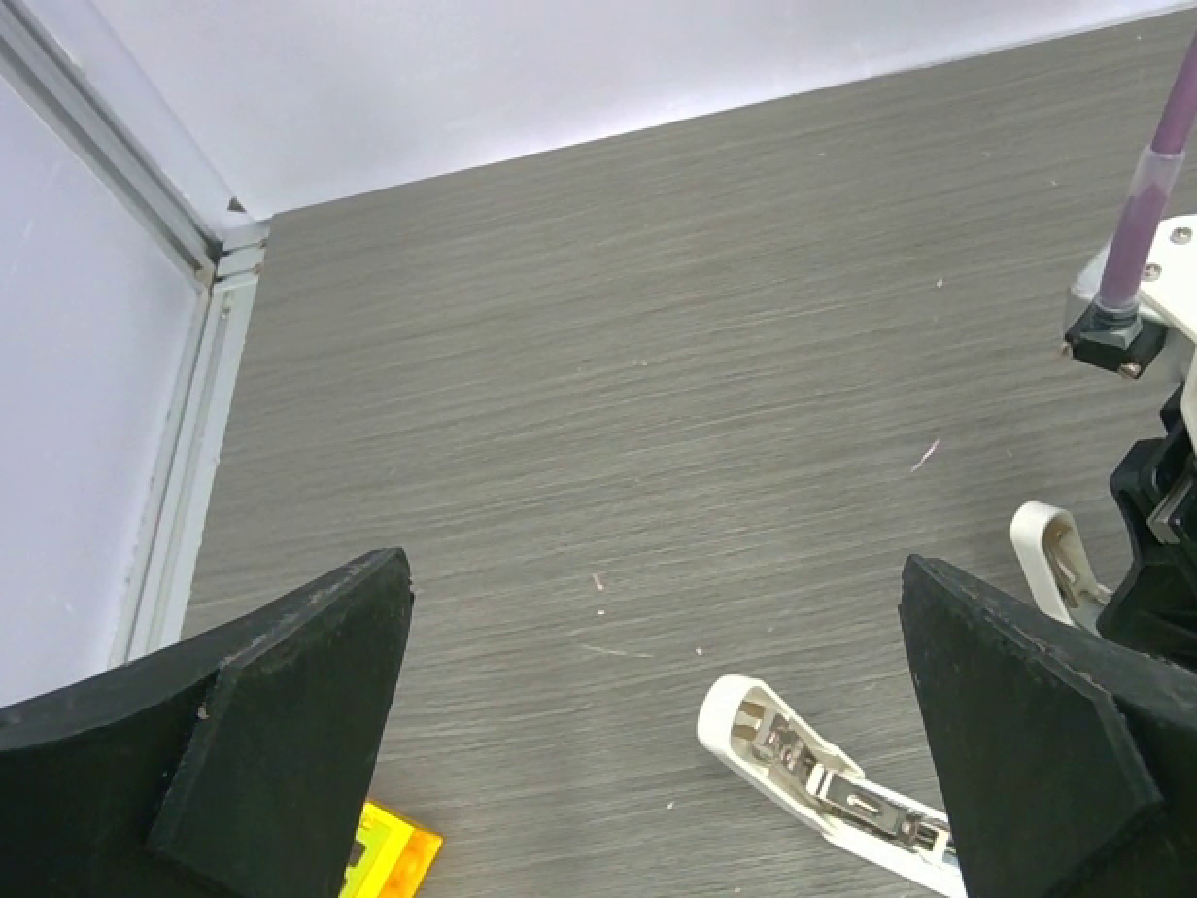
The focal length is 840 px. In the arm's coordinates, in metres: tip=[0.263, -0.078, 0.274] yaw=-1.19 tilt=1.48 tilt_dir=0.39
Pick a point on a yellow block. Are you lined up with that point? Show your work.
Yellow block: pixel (397, 846)
Spot straight below the gripper: (758, 849)
Offset right in the picture ≈ -0.153 m
Offset up in the picture ≈ 0.001 m
Picture right, in the arm's axes = (cos(yaw), sin(yaw)) = (cos(-1.19), sin(-1.19)) = (0.372, -0.928)
Picture up, in the arm's axes = (-sin(yaw), cos(yaw)) = (0.928, 0.372)
Move = offset right × picture right + offset up × picture up = -0.153 × (0.372, -0.928) + 0.001 × (0.928, 0.372) = (-0.056, 0.142) m
New position = tip + move = (0.263, -0.078) + (-0.056, 0.142) = (0.207, 0.064) m
Length of the move = √((-0.056)² + 0.142²) = 0.153 m
Lined up (within 0.02 m)? 0.153 ≥ 0.02, so no
